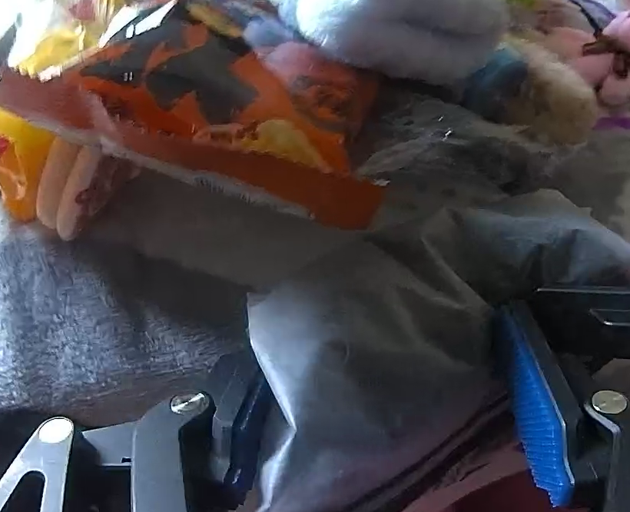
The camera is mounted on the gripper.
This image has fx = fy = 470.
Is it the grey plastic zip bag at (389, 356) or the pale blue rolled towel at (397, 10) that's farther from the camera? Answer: The pale blue rolled towel
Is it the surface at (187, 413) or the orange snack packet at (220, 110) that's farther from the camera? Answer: The orange snack packet at (220, 110)
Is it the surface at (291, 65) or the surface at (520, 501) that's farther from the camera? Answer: The surface at (520, 501)
